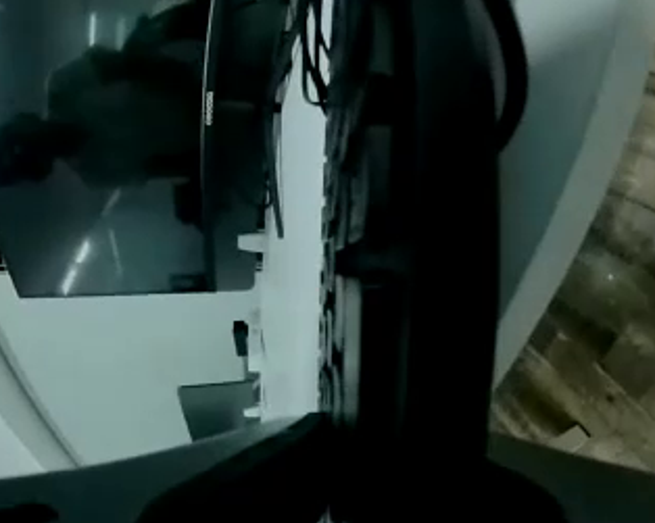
Estimate the camera's range to the spot at 115,151. The spot at 115,151 sits about 385 millimeters away.
Give me the range from the camera to the spot at 259,182. Estimated at 613 millimeters.
Which is the more distant of the spot at 257,21 and the spot at 528,405? The farther one is the spot at 528,405.
